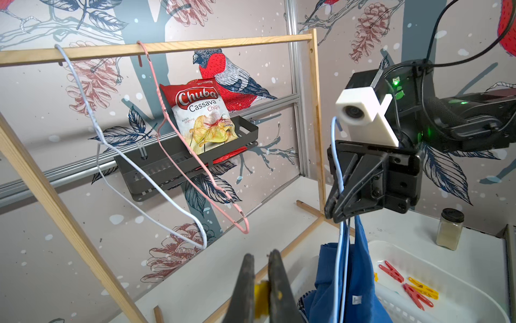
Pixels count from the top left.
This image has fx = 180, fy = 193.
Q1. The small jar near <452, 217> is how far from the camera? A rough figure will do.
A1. Roughly 49 cm from the viewpoint.

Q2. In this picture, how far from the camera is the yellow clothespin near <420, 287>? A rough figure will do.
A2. 45 cm.

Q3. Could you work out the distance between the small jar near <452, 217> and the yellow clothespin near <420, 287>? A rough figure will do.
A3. About 20 cm apart.

